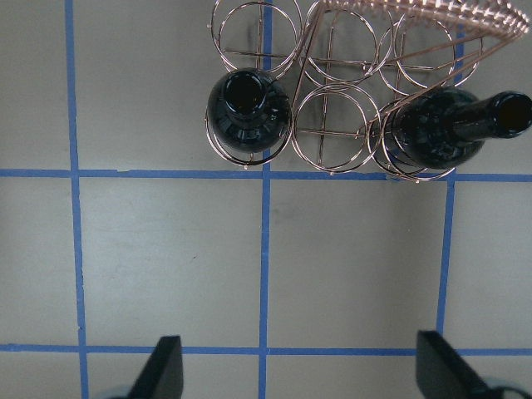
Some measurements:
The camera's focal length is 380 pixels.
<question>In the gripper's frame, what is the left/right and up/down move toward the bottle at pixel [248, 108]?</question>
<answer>Left by 2.4 centimeters, then up by 10.7 centimeters.</answer>
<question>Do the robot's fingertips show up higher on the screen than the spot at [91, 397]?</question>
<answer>Yes.</answer>
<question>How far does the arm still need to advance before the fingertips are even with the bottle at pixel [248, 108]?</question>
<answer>8.4 centimeters.</answer>
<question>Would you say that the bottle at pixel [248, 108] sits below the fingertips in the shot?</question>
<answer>No.</answer>
